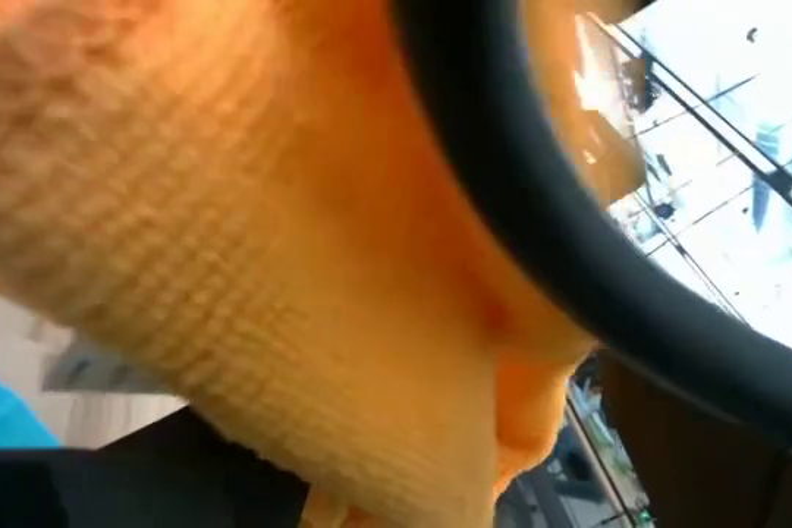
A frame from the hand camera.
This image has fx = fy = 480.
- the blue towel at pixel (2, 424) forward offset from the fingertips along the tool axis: 7.6 inches
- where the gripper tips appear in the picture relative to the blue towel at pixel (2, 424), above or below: Above
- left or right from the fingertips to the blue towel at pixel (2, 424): Left
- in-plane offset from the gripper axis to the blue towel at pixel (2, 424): Left: 13.1 inches; down: 7.1 inches
